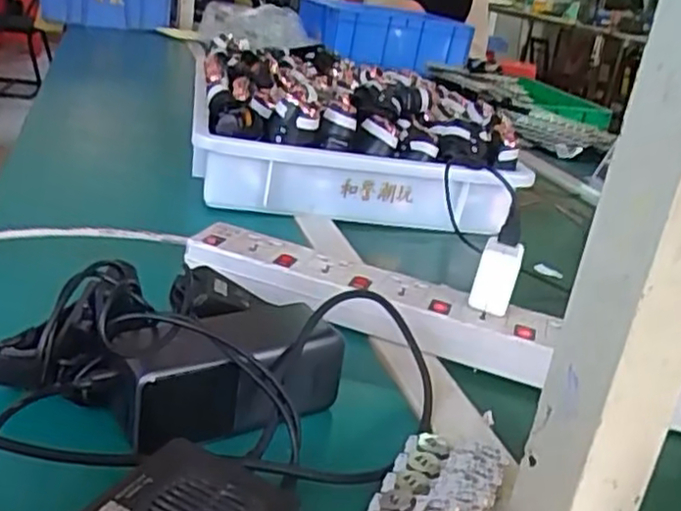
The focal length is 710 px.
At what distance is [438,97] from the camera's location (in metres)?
1.017

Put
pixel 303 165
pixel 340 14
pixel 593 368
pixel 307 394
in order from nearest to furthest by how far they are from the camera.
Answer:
pixel 593 368, pixel 307 394, pixel 303 165, pixel 340 14

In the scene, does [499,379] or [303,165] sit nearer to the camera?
[499,379]

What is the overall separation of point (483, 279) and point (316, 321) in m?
0.155

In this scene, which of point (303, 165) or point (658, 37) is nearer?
point (658, 37)

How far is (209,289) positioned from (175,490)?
0.599 ft

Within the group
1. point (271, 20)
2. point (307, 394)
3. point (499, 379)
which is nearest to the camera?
point (307, 394)

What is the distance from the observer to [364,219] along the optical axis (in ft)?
2.617

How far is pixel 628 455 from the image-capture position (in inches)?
12.20

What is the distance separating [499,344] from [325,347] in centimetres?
15.0

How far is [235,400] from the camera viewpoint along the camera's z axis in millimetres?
408

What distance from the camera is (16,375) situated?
40.6 cm

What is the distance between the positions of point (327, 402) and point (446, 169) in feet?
1.250

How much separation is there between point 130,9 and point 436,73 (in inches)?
41.19

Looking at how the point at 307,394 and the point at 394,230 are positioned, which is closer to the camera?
the point at 307,394

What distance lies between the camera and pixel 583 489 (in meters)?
0.310

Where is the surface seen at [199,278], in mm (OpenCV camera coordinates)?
(-92, 15, 462)

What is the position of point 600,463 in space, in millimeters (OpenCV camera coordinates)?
(110, 88, 306)

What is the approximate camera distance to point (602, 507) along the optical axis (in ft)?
1.044

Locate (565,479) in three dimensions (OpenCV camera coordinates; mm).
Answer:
(99, 99, 319)

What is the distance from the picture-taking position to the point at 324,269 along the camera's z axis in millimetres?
558

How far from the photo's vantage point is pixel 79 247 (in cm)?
58.5

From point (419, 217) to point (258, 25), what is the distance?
1555 millimetres
